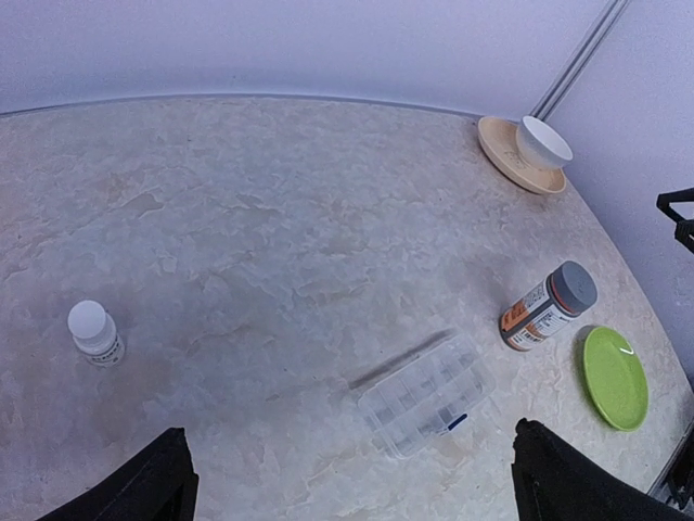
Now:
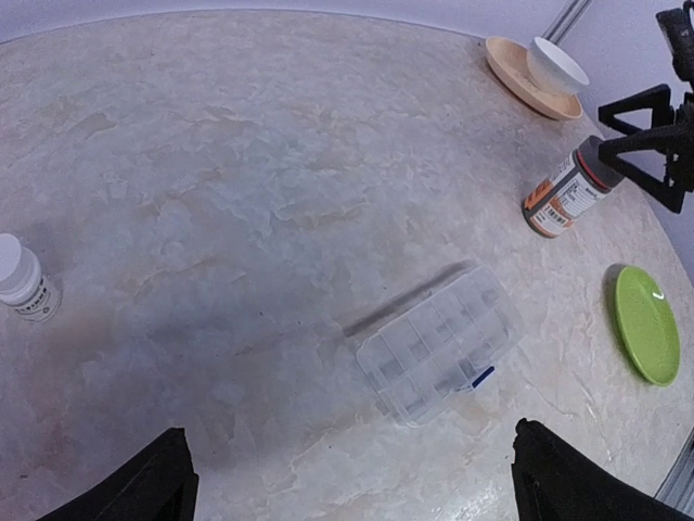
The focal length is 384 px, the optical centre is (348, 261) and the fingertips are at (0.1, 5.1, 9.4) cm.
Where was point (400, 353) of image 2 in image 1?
[392, 403]
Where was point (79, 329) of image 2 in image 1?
[141, 375]
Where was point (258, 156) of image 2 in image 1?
[282, 242]
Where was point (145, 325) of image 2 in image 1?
[195, 375]
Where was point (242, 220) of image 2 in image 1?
[270, 296]
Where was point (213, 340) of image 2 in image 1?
[248, 388]
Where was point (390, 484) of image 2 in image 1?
[382, 503]
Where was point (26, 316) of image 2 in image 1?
[98, 363]
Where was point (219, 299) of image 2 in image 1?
[253, 357]
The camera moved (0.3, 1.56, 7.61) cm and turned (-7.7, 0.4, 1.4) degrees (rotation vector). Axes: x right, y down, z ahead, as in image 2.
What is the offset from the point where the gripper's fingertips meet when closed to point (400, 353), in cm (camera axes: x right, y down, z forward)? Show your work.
Match in image 1: (392, 403)
Lens distortion: too large to triangulate
Depth ≈ 25.2 cm
Right of the camera ≈ 3.6 cm
Down from the camera ≈ 6.2 cm
From the fingertips = (right, down, depth) − fingertips = (3.6, 6.2, 25.2) − (0.1, 5.1, 9.4) = (3.5, 1.1, 15.8) cm
Between the fingers? no
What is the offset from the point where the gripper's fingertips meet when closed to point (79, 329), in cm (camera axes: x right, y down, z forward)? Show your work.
Match in image 1: (141, 375)
Lens distortion: too large to triangulate
Depth ≈ 19.0 cm
Right of the camera ≈ -16.2 cm
Down from the camera ≈ 4.1 cm
From the fingertips = (right, down, depth) − fingertips = (-16.2, 4.1, 19.0) − (0.1, 5.1, 9.4) = (-16.3, -1.0, 9.6) cm
Between the fingers? no
